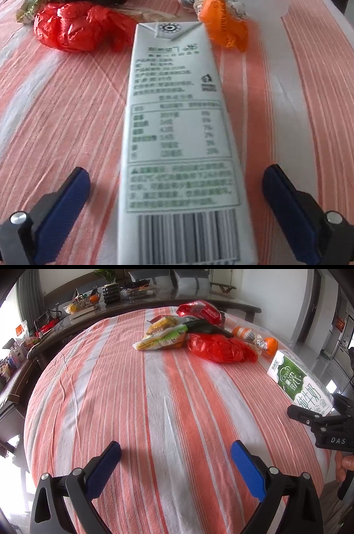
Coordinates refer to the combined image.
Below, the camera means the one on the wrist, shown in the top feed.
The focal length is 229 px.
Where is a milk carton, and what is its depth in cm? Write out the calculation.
Location: (182, 145)
Opposite edges: (121, 151), (235, 148)
Apparent size = sqrt((235 - 121)^2 + (151 - 148)^2) = 114 px
True size ≈ 3.6 cm
Depth = focal length * true size / apparent size = 229 * 3.6 / 114 = 7.2 cm
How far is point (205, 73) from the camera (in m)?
0.091
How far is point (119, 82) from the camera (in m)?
0.156
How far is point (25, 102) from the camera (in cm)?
14.7
